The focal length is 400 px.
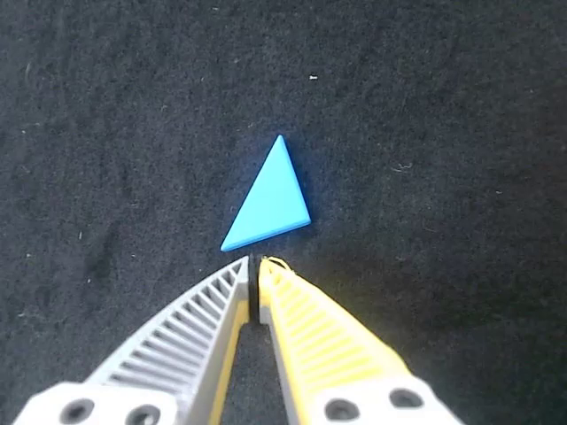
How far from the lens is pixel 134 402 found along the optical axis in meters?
0.07

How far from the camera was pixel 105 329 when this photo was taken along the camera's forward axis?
0.501 feet

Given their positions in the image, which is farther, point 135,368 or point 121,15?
point 121,15

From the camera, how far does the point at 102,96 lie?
17.1cm

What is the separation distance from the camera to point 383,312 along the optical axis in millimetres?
136

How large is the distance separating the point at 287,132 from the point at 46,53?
0.385 feet

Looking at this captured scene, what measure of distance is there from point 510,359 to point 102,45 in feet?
0.64

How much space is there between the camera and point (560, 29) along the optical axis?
0.465ft

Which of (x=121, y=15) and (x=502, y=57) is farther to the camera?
(x=121, y=15)

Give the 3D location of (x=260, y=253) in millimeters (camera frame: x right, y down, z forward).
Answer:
(-5, 17, 147)

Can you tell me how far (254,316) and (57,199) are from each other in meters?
0.10

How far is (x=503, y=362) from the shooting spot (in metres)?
0.13

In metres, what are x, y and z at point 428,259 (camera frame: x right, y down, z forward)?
(0.052, 0.018, 0.136)

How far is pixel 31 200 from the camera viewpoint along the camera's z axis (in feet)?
0.55

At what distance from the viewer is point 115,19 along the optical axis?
0.580ft

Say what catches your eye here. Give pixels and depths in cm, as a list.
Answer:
- blue triangle [268,200]: 14.0 cm

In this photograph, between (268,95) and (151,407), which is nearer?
(151,407)

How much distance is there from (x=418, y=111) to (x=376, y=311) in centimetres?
7.2
